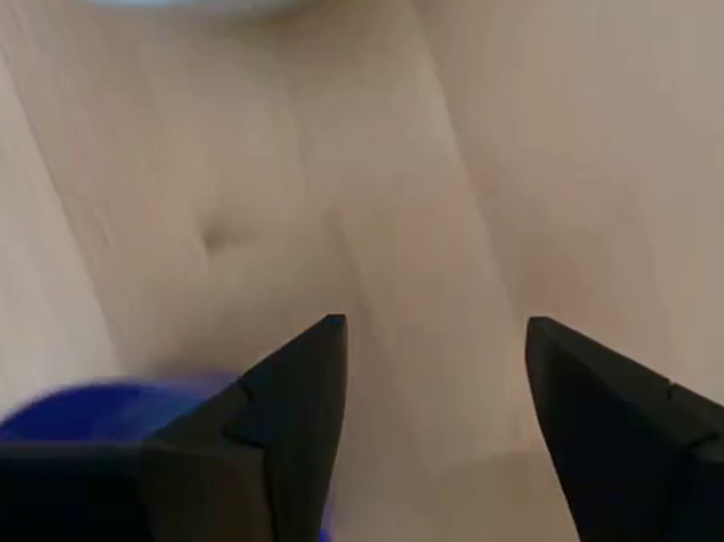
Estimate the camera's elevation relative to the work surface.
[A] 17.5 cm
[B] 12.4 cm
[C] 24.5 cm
[A]
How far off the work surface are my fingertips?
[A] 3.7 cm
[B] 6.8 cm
[B]
